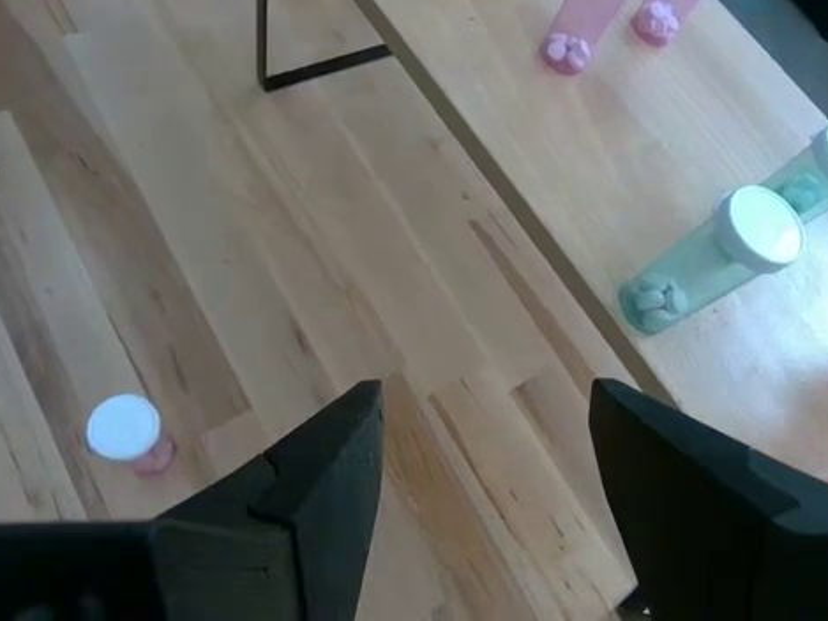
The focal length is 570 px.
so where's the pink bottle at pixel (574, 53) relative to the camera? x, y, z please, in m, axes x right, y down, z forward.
(0.060, -0.115, 0.262)
